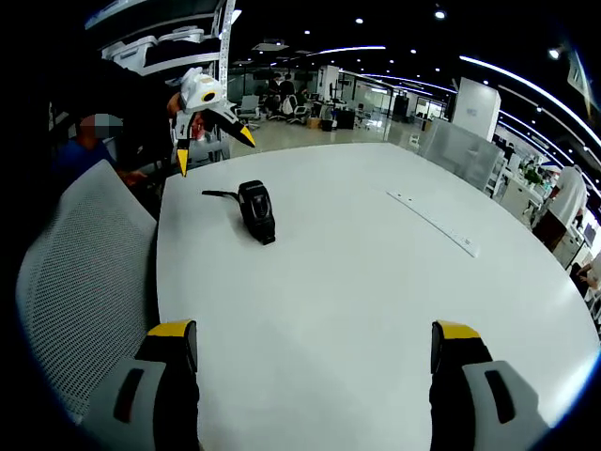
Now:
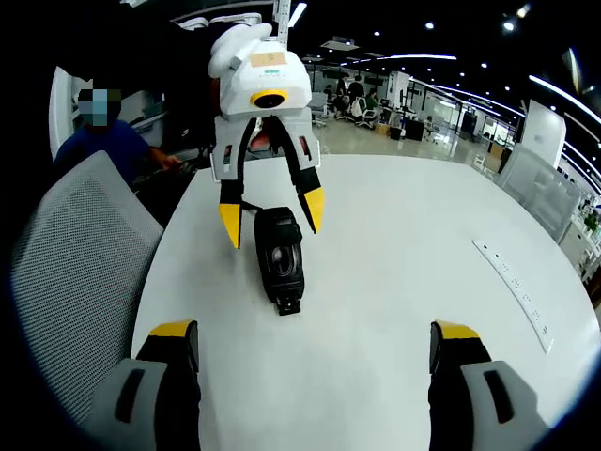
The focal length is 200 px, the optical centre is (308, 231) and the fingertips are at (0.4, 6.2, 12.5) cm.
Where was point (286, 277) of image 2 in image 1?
[265, 217]
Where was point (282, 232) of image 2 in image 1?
[258, 192]
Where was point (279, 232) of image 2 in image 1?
[257, 192]
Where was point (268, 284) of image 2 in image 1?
[253, 226]
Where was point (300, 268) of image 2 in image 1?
[271, 214]
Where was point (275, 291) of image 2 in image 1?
[259, 228]
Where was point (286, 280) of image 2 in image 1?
[265, 219]
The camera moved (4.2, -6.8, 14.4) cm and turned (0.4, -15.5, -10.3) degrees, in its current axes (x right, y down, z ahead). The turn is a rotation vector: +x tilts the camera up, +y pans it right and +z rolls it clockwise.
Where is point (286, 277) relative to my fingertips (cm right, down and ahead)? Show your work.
Match in image 1: (265, 217)
Lens distortion: small
Corrected for the turn = (265, 217) rotated by (-0.4, 15.5, 10.3) degrees = (322, 216)
Disparity in y = 216 - 277 = -61 px
Pixels from centre = 216 - 231 = -15 px
Depth = (focal length × move down - pixels from centre × move ahead) / disparity = (200 × (-6.8) - (-15) × 14.4) / (-61) = (-1360 - (-216)) / (-61) = -1144 / (-61) = 18.8 cm
Right of the camera ≈ -2.0 cm
Down from the camera ≈ 4.5 cm
Offset = (right, down, depth) - fingertips = (-2.0, 4.5, 18.8) - (0.4, 6.2, 12.5) = (-2.4, -1.7, 6.3) cm
Between the fingers? no
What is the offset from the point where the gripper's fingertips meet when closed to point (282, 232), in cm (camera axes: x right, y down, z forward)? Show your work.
Match in image 1: (258, 192)
Lens distortion: small
Corrected for the turn = (258, 192) rotated by (-0.4, 15.5, 10.3) degrees = (320, 191)
Disparity in y = 191 - 232 = -41 px
Pixels from centre = 191 - 231 = -40 px
Depth = (focal length × move down - pixels from centre × move ahead) / disparity = (200 × (-6.8) - (-40) × 14.4) / (-41) = (-1360 - (-576)) / (-41) = -784 / (-41) = 19.1 cm
Right of the camera = (x - centre x) × depth / focal length = (282 - 308) × 19.1 / 200 = -2.5 cm
Down from the camera = (y - centre y) × depth / focal length = (232 - 231) × 19.1 / 200 = 0.1 cm
Offset = (right, down, depth) - fingertips = (-2.5, 0.1, 19.1) - (0.4, 6.2, 12.5) = (-2.9, -6.1, 6.6) cm
Between the fingers? no
